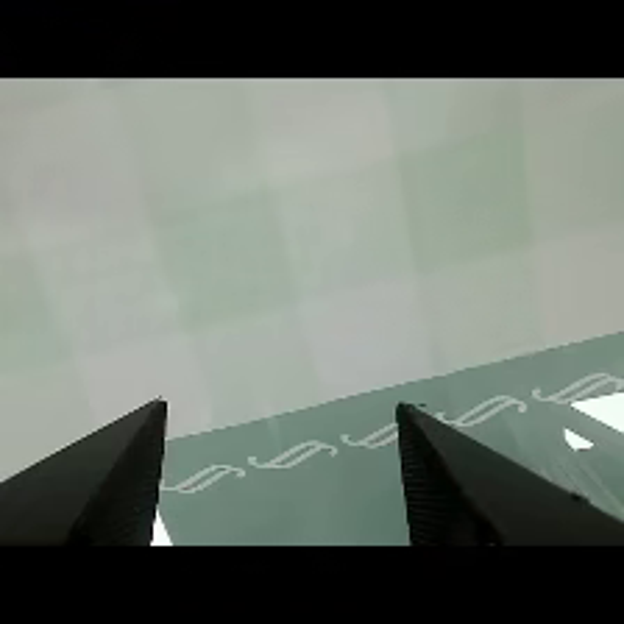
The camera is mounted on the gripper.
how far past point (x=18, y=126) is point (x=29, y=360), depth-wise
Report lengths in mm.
The gap is 30 mm.
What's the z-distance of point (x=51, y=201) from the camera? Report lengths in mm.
Depth: 204 mm.
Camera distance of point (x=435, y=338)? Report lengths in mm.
Somewhere near 227 mm.
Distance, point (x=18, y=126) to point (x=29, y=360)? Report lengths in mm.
~76 mm
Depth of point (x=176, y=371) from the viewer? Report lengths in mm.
Roughly 228 mm from the viewpoint.
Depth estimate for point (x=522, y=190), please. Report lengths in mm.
Roughly 208 mm from the viewpoint.
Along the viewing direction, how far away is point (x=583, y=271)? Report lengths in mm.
Looks like 219 mm.
